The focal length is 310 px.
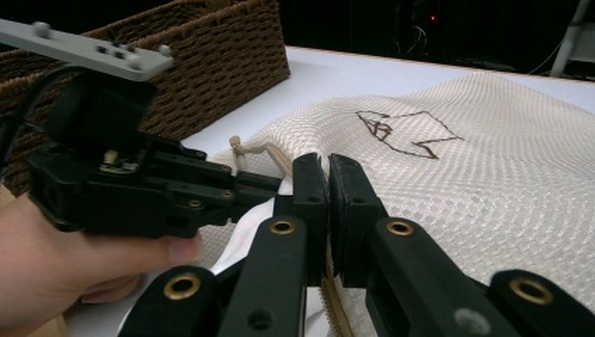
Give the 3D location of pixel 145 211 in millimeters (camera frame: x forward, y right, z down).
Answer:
(150, -75, 21)

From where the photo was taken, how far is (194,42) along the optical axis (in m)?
0.36

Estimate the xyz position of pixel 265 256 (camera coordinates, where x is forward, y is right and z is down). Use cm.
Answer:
(6.3, -0.6, 1.8)

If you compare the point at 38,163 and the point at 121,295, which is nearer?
the point at 38,163

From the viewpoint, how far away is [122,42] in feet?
1.73

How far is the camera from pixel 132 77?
5.38 inches

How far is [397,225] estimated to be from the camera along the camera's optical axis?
0.07 m

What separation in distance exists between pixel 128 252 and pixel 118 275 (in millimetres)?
18

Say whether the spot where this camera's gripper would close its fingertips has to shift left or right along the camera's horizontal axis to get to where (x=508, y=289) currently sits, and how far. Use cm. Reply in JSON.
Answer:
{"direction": "right", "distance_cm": 3.0}

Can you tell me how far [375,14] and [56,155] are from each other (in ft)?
5.59

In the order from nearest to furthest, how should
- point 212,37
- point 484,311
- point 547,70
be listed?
point 484,311 → point 212,37 → point 547,70

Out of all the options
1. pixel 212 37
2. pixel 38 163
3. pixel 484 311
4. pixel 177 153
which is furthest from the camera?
pixel 212 37

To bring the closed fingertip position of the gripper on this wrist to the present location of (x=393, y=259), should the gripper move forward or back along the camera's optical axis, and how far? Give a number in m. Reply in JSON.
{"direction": "back", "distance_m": 0.051}

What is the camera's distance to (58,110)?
5.68 inches

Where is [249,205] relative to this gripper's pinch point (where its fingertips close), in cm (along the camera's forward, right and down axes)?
(6.9, -3.7, 1.6)

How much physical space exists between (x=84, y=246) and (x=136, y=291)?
0.274 ft

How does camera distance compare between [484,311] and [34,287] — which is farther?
[34,287]

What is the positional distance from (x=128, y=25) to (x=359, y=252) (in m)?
0.60

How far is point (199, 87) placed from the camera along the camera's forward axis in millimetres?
377

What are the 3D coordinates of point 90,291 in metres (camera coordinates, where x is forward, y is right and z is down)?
(0.194, -0.132, 0.079)

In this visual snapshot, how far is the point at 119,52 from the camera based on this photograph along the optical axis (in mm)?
142

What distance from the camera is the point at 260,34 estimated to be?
422mm

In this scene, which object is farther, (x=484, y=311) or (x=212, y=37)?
(x=212, y=37)

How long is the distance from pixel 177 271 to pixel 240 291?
1.6 cm

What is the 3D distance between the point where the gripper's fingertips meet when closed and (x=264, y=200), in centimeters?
8.1

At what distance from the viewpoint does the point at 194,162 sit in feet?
0.66

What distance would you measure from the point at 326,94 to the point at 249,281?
385 mm
